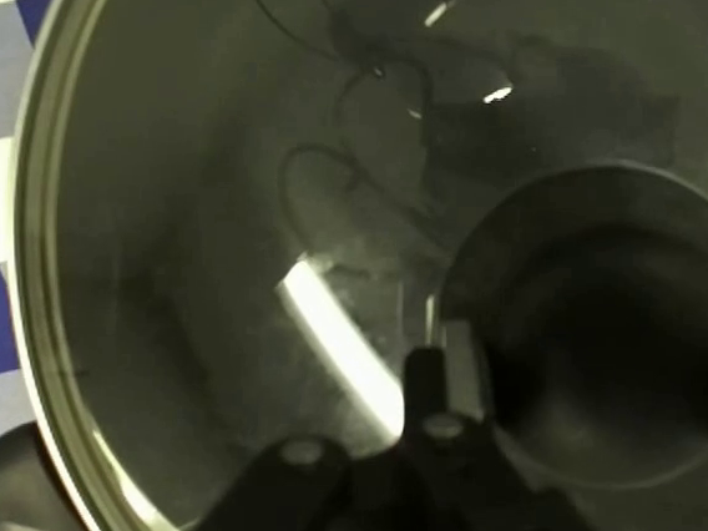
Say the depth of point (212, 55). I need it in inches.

8.1 inches

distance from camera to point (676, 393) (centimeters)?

14.8 centimeters

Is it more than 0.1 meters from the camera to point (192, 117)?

yes

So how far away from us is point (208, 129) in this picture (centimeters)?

20.9 centimeters

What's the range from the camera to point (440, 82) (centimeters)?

20.1 centimeters

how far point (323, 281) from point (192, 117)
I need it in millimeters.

47 millimeters

